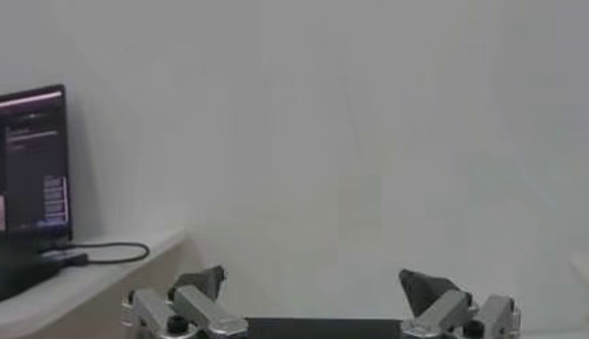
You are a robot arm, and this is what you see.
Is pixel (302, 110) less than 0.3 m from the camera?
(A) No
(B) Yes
A
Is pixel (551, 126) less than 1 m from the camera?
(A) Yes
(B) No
A
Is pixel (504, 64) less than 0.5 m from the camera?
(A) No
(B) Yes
A
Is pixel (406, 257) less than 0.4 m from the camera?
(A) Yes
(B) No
B
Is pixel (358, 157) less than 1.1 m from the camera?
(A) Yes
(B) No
A
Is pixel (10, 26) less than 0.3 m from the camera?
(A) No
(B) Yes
A
